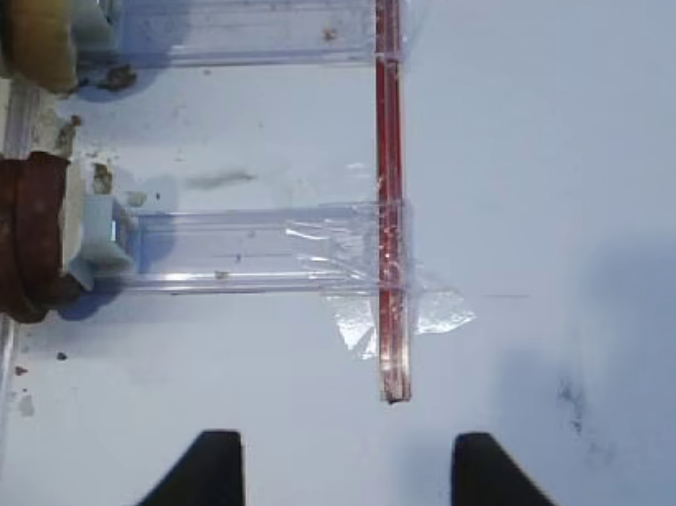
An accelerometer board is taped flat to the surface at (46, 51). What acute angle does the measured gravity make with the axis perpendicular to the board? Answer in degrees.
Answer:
83°
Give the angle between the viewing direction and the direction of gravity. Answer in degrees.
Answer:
18°
